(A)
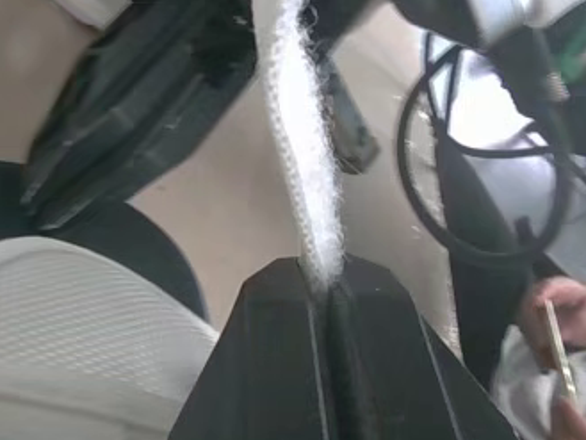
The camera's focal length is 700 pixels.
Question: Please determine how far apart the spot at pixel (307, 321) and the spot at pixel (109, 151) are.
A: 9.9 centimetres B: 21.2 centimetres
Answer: A

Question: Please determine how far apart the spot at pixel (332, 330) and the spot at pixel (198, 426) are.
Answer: 1.9 centimetres.

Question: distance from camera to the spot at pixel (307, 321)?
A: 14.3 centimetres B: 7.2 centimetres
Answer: B

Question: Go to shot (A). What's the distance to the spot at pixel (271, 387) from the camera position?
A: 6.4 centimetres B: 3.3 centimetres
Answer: A

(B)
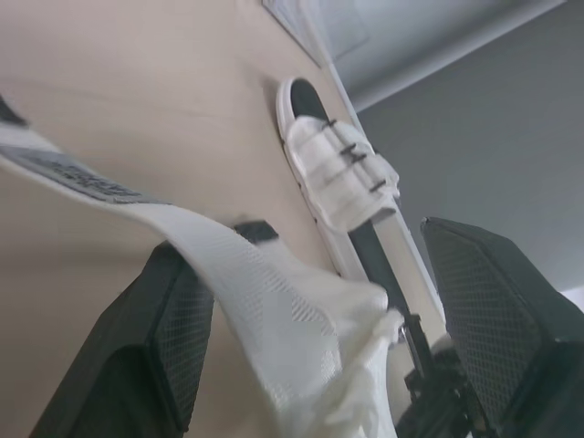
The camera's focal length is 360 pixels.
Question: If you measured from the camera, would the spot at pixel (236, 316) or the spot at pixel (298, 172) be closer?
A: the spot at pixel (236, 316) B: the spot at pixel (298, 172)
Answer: A

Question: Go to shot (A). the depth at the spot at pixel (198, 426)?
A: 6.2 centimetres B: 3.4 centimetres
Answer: A

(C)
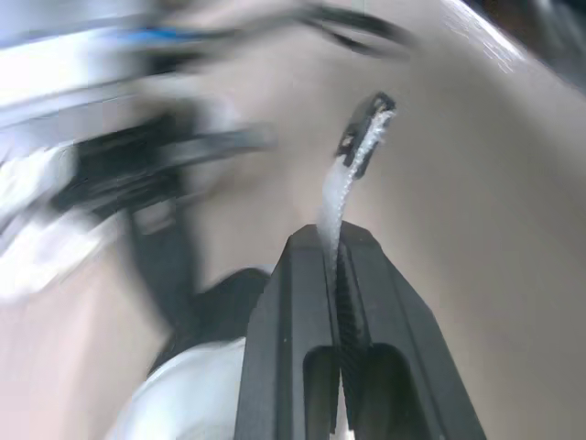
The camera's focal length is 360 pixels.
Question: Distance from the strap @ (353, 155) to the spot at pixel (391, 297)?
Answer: 3.0 centimetres.

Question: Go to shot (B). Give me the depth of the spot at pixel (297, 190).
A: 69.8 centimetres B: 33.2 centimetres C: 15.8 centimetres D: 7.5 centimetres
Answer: B

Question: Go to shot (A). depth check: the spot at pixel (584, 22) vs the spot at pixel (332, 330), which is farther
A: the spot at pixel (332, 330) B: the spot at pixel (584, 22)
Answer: B

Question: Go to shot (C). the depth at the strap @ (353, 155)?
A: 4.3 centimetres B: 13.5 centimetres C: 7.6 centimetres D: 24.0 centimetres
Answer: C

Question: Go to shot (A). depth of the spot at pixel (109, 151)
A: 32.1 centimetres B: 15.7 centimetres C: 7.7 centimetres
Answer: B

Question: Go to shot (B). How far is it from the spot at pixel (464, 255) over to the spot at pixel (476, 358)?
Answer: 2.2 centimetres.

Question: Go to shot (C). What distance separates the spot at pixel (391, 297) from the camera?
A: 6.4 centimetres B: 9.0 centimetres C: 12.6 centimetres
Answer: A

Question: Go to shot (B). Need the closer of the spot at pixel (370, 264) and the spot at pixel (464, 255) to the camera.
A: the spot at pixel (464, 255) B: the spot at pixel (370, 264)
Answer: A

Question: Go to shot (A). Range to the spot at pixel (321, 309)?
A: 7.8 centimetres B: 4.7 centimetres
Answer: A

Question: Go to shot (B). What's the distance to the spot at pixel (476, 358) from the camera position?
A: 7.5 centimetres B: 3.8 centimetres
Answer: A

